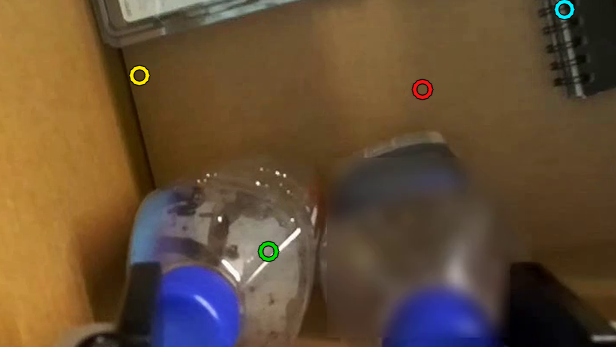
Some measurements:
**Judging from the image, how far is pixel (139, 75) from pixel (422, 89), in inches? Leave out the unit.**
5.6

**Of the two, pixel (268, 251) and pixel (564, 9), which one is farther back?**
pixel (564, 9)

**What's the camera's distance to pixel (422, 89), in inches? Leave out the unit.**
12.7

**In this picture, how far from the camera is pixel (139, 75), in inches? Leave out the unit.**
12.9

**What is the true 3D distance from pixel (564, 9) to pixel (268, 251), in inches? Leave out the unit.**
7.6

